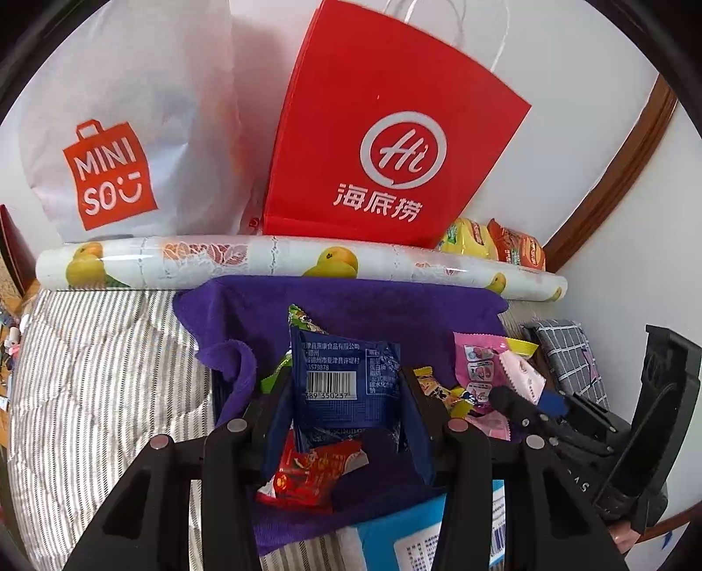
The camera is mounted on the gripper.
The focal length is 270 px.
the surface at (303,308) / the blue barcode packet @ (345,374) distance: 147 millimetres
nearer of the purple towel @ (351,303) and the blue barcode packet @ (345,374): the blue barcode packet
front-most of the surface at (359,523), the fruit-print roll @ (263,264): the surface at (359,523)
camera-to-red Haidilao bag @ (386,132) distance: 196 millimetres
